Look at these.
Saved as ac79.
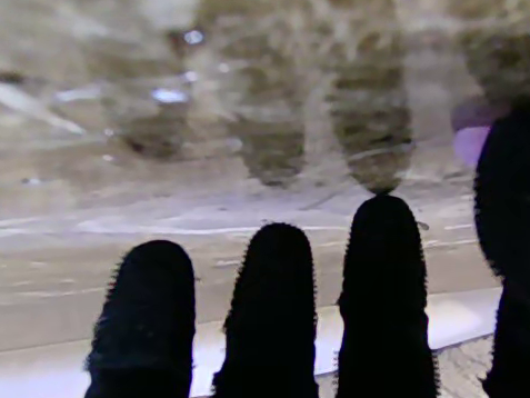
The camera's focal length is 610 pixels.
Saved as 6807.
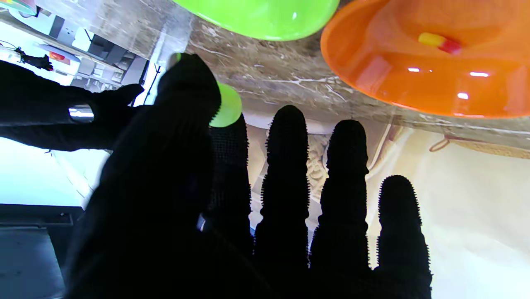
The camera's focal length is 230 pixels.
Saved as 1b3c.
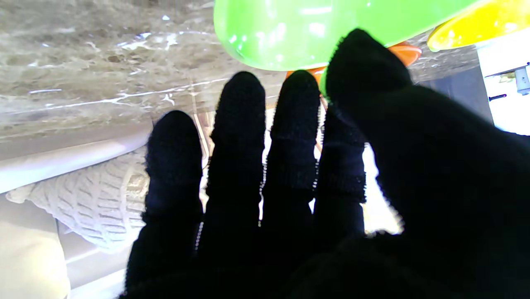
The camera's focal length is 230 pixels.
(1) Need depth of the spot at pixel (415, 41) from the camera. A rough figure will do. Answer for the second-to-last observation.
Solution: 17 cm.
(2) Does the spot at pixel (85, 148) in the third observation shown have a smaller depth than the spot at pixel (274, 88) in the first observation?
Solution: No.
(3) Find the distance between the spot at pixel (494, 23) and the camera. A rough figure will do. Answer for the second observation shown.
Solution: 14 cm.
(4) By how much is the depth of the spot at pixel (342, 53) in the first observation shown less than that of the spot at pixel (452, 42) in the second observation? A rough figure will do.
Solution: 9 cm.
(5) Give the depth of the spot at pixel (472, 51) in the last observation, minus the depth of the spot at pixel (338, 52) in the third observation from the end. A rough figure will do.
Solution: 36 cm.
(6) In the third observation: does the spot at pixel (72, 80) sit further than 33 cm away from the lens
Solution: No.
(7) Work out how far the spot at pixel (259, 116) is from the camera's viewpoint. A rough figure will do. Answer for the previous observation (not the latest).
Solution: 67 cm.
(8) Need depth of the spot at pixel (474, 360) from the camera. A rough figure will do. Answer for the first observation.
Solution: 41 cm.
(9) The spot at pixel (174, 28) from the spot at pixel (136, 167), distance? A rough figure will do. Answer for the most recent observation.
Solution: 34 cm.
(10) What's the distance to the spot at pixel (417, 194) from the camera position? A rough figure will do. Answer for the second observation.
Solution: 37 cm.
